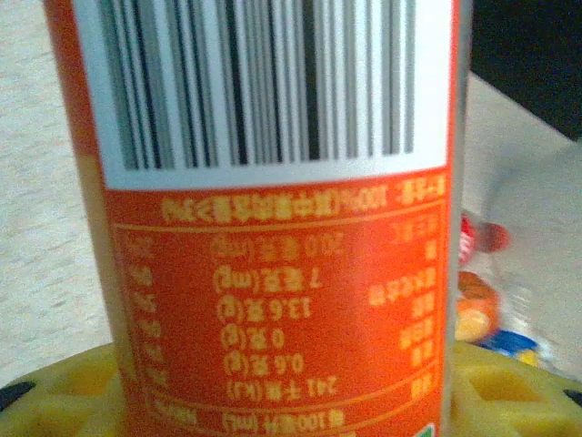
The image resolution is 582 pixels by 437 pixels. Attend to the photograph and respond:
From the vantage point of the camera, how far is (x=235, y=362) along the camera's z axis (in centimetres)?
5.1

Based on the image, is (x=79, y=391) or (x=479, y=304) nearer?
(x=79, y=391)

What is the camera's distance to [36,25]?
0.27m

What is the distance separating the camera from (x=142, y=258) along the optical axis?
2.06 inches

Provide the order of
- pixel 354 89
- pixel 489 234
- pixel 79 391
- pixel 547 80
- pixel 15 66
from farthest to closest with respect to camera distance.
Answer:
pixel 547 80, pixel 489 234, pixel 15 66, pixel 79 391, pixel 354 89

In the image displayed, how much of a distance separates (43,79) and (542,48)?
0.60m

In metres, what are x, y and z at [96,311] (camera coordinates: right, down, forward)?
(-0.122, 0.059, 0.221)

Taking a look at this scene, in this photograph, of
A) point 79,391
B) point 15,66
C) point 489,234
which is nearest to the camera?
point 79,391

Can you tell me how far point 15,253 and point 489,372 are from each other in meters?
0.25

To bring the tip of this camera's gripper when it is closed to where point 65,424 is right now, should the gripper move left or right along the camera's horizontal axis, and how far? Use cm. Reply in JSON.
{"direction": "left", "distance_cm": 4.1}

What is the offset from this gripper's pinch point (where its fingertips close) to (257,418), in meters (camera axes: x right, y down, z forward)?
(-0.006, -0.004, -0.040)

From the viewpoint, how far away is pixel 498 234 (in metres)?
0.36

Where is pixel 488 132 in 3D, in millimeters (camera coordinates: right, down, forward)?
(286, -123, 507)

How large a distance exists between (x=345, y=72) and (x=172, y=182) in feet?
0.09

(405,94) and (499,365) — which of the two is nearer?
(405,94)

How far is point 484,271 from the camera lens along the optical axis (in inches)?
15.65

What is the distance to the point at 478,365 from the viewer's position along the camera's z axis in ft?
0.24

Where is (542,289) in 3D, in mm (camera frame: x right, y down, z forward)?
(265, 75, 370)

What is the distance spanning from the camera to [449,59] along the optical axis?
0.05m

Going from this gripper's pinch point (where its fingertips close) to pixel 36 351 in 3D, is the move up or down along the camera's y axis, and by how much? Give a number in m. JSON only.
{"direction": "down", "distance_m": 0.043}

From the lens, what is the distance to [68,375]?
6.9 centimetres

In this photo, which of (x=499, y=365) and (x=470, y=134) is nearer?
(x=499, y=365)

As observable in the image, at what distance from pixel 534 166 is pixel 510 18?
0.21 meters

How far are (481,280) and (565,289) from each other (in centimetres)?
11.7

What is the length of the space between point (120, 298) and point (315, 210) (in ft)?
0.12

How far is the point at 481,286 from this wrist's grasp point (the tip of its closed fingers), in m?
0.27

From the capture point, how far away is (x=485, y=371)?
0.07m
